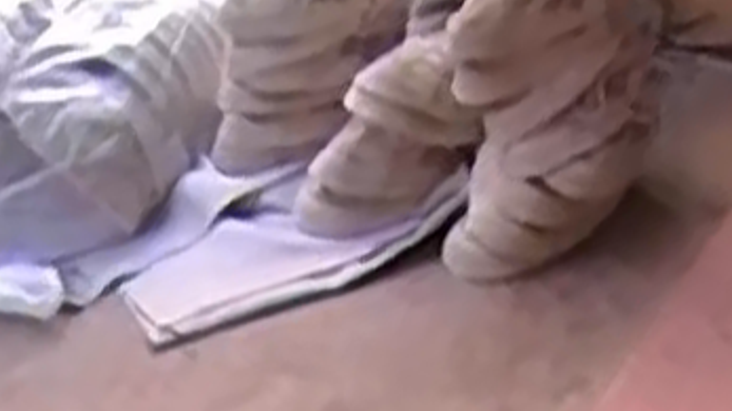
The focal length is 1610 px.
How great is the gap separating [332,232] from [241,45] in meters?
0.278

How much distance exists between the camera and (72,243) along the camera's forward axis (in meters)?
1.630

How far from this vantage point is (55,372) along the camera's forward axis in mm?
1529

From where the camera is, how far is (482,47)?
1.560 meters

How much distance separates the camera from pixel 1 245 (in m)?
1.619

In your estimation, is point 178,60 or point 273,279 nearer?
point 273,279

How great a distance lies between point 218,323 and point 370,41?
1.462ft

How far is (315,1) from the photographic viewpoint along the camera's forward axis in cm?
174.9

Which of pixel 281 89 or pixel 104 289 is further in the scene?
pixel 281 89

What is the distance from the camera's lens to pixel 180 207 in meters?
1.672

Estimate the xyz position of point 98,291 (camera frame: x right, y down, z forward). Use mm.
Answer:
(-257, 83, 1588)

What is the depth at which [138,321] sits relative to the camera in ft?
5.039

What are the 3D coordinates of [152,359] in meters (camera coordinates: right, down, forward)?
(-0.194, 0.141, 1.507)

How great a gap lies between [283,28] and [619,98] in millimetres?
378

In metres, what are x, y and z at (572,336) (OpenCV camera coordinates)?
(0.196, 0.124, 1.521)

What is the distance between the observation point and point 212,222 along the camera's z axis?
1663 mm

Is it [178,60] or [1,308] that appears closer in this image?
[1,308]

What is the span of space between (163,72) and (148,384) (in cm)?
39.3

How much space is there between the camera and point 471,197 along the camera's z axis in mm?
1606

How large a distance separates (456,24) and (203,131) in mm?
343

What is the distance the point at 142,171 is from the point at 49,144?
0.095 meters
